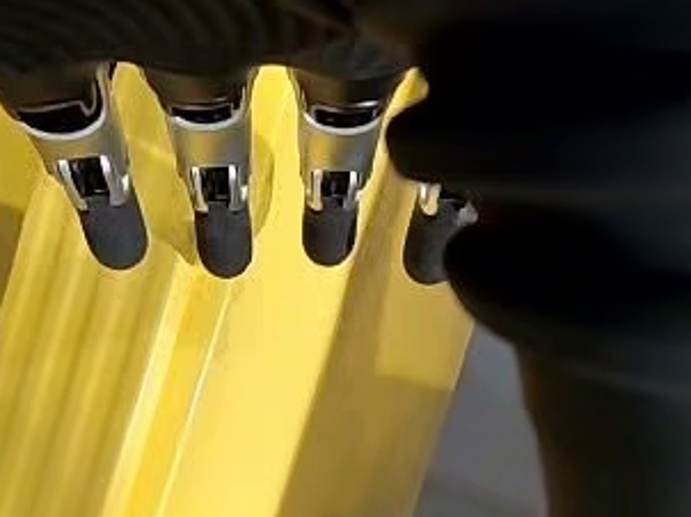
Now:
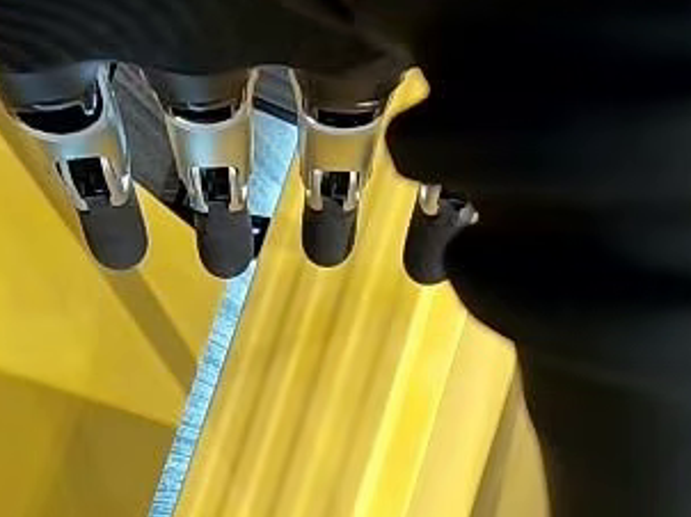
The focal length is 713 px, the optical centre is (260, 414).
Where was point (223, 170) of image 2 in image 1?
on the gripper
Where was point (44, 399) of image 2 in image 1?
out of view
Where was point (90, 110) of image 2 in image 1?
on the gripper
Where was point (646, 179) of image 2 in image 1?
on the gripper
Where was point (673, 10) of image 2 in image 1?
on the gripper
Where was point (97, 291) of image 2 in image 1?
hidden
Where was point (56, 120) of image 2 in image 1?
on the gripper
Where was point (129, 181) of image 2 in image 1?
on the gripper
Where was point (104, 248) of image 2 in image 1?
on the gripper
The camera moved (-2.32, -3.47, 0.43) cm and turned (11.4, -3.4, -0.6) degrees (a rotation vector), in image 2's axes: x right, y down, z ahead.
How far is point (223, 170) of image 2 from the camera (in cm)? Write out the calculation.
Match in image 1: it moves with the camera, so can't triangulate
Depth by eye ≈ 13.7 cm
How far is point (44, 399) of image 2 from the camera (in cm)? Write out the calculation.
Match in image 1: out of view, so can't triangulate
Depth by eye ≈ 50.0 cm
